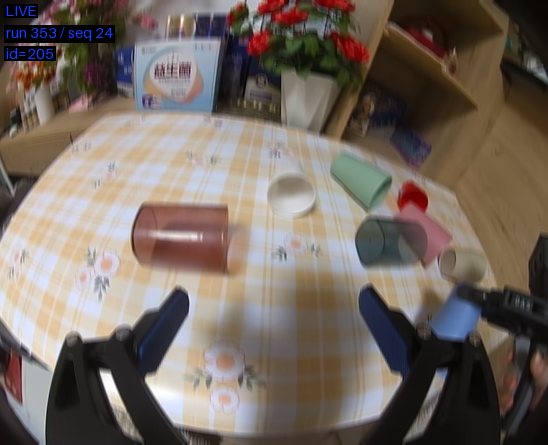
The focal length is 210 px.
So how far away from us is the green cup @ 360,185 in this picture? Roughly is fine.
326mm
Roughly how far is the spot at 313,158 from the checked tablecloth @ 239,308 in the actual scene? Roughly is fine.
340mm
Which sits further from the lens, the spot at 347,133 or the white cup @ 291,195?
the spot at 347,133
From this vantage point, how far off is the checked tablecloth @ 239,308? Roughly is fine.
201mm
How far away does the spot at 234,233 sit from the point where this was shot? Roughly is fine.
259mm
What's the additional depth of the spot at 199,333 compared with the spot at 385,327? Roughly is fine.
97mm
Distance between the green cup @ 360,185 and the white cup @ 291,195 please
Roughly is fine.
133mm
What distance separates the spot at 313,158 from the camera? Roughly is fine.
424mm
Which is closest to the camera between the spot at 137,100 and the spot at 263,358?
the spot at 263,358
